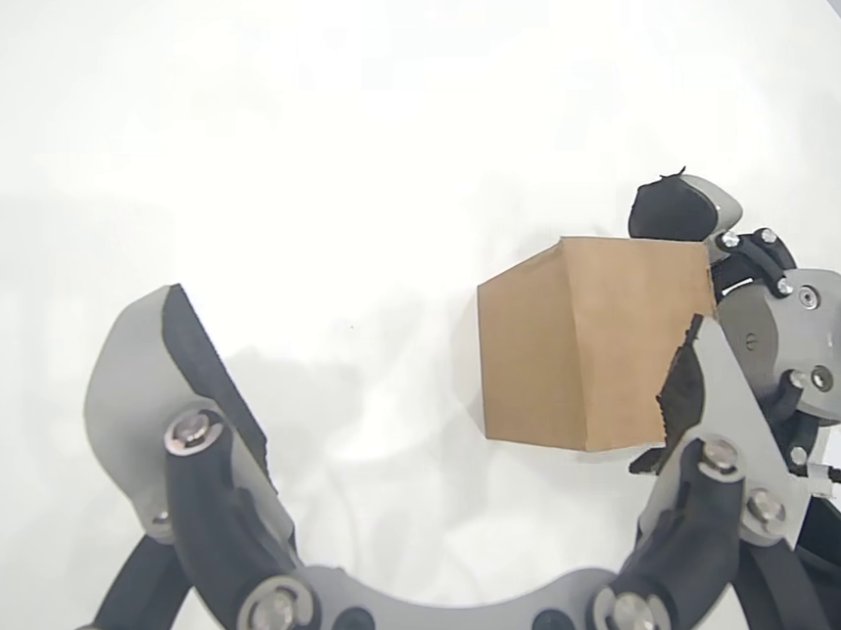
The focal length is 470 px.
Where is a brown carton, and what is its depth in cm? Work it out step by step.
Pixel: (580, 331)
Edge pixels: (596, 238), (596, 450)
Size in the image = 450 - 238 = 212 px
Real size ≈ 8.1 cm
Distance = focal length * real size / size in the image = 470 * 8.1 / 212 = 18.0 cm
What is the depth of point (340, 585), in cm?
6.1
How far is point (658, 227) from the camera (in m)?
0.251
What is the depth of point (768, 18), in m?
0.424
